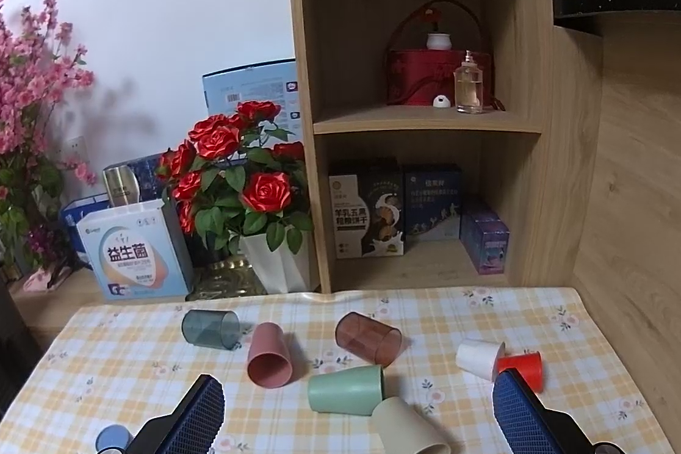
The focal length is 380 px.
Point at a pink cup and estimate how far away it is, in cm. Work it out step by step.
Pixel: (268, 364)
Edges: (270, 323), (270, 388)
Apparent span = 388 - 323 = 65 px
Actual span ≈ 10.4 cm
Distance from the camera = focal length * actual span / apparent span = 380 * 10.4 / 65 = 60.8 cm
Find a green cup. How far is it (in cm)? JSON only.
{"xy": [353, 392], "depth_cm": 47.5}
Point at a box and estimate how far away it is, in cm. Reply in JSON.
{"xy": [135, 246], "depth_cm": 76.2}
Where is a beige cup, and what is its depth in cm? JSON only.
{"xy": [417, 450], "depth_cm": 38.0}
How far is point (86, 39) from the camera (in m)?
0.704
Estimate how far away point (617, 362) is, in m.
0.527
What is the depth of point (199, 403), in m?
0.095
